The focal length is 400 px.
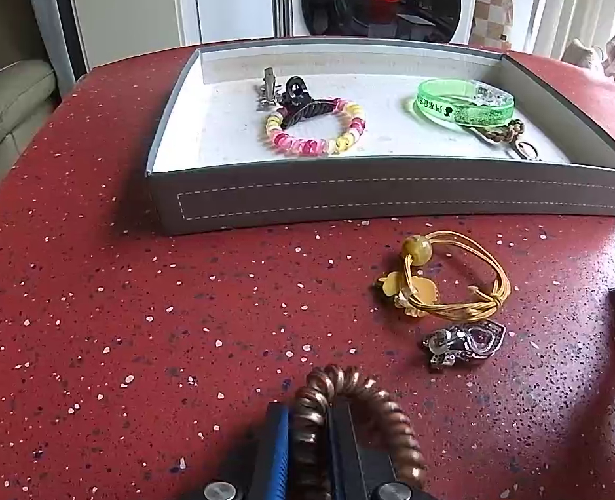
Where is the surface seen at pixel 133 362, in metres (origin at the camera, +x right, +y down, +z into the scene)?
(-0.068, 0.042, 0.143)

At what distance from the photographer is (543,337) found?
0.487ft

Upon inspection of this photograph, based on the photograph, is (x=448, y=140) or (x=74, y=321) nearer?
(x=74, y=321)

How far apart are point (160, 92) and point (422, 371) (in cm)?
33.1

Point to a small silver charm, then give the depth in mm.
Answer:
(466, 345), 140 mm

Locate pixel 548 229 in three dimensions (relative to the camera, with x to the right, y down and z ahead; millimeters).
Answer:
(135, -16, 199)

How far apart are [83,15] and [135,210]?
2.984 feet

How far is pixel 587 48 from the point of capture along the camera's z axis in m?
0.721

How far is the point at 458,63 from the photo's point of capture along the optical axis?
0.344 meters

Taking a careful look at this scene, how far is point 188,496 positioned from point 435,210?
17.2cm

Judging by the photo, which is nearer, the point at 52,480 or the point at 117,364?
the point at 52,480

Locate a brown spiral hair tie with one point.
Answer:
(358, 420)

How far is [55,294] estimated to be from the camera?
170 mm

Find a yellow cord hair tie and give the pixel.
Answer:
(443, 276)

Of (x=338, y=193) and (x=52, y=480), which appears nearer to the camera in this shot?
(x=52, y=480)

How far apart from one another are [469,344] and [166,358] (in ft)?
0.378

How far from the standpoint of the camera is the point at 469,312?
0.140 metres

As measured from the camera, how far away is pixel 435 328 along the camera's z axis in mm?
152

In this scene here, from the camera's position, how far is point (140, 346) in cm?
14.8

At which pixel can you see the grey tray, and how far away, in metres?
[397,197], 0.190 metres

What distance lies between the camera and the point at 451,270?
175 mm
